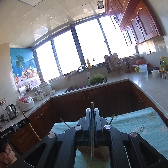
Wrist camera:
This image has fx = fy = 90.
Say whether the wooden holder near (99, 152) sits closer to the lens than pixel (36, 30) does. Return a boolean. true
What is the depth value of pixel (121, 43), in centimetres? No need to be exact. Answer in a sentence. Pixel (121, 43) lies at roughly 163 cm from the camera.
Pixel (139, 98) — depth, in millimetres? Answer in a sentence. From the lens, pixel (139, 98) is about 763 mm away.
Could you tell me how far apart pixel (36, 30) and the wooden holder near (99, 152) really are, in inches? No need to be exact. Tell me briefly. Straight-line distance, pixel (36, 30) to the wooden holder near (99, 152): 86 in.
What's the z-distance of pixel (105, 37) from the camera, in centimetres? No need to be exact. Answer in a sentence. Along the camera's viewing axis, pixel (105, 37) is 169 cm out.
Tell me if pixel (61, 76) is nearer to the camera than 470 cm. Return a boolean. true
